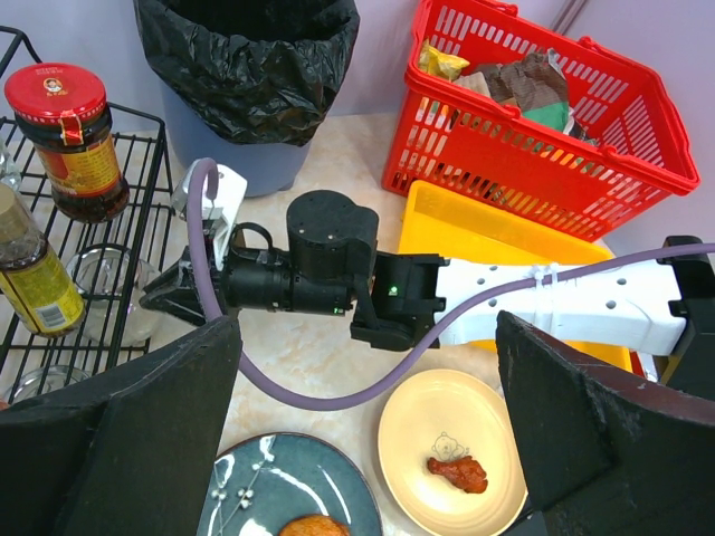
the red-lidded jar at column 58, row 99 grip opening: 61 mm.
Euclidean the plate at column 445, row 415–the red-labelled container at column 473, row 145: 381 mm.
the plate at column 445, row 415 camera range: 567 mm.
